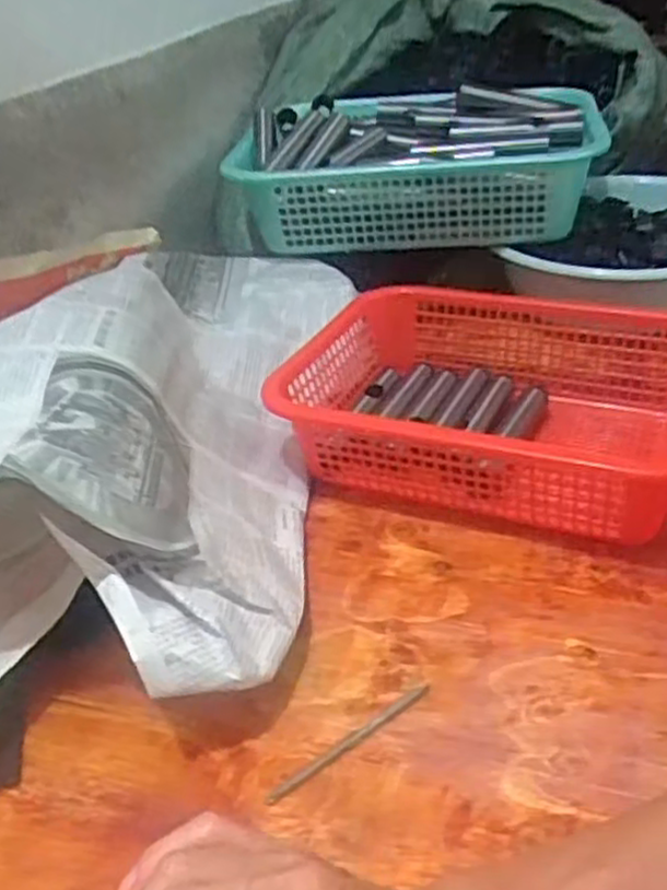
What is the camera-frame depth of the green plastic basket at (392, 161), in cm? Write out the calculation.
Edges: (219, 166), (610, 146)
True size parallel to the image plane ≈ 40.6 cm
Size in pixels = √((610 - 219)² + (166 - 146)²) = 392 px
Focal length ≈ 830 px
Distance from the camera = focal length · true size / size in pixels = 830 · 40.6 / 392 = 86.0 cm
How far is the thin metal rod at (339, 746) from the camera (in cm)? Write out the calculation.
Edges: (264, 803), (429, 685)
True size parallel to the image plane ≈ 11.8 cm
Size in pixels = √((429 - 264)² + (803 - 685)²) = 203 px
Distance from the camera = focal length · true size / size in pixels = 830 · 11.8 / 203 = 48.2 cm
